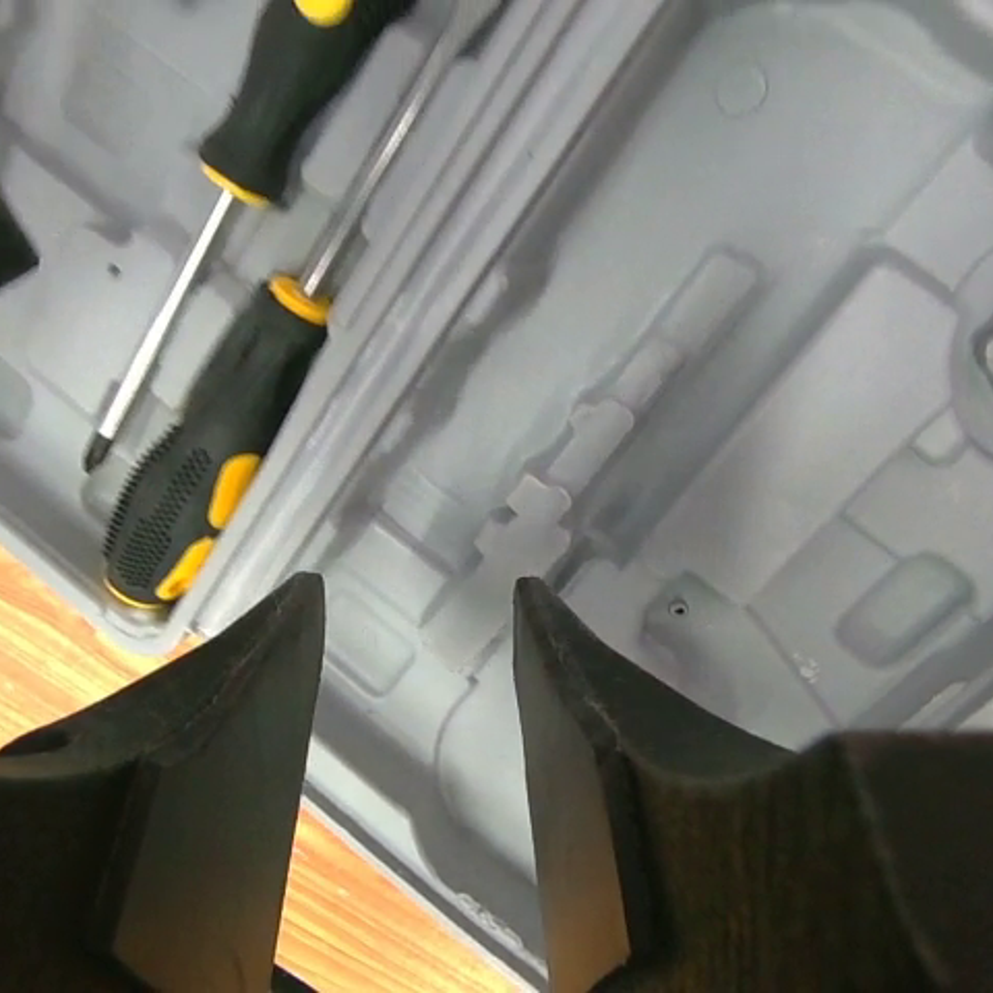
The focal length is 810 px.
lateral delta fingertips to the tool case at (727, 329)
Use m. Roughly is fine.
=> 0.06 m to the right.
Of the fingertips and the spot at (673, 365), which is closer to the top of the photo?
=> The spot at (673, 365).
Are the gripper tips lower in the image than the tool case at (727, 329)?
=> Yes.
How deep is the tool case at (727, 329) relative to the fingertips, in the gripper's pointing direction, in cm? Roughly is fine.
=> 4 cm.
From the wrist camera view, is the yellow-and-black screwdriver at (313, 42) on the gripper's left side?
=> Yes.
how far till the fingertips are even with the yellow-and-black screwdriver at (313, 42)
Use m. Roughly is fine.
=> 0.07 m.
